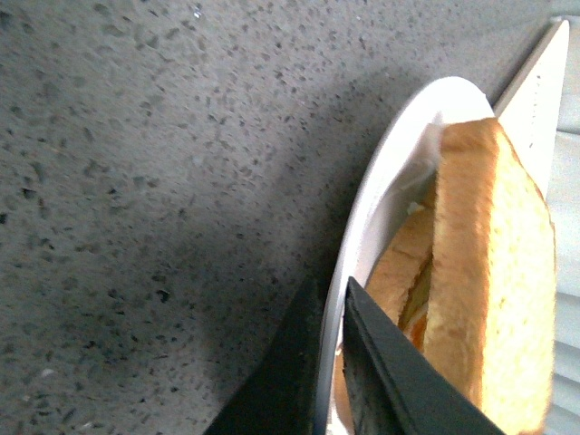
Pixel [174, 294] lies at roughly 0.095 meters from the camera.
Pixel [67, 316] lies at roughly 0.076 meters from the camera.
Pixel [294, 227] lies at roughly 0.125 meters from the camera.
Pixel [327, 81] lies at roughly 0.121 meters from the camera.
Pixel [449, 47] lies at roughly 0.189 meters from the camera.
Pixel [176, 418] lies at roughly 0.104 meters from the camera.
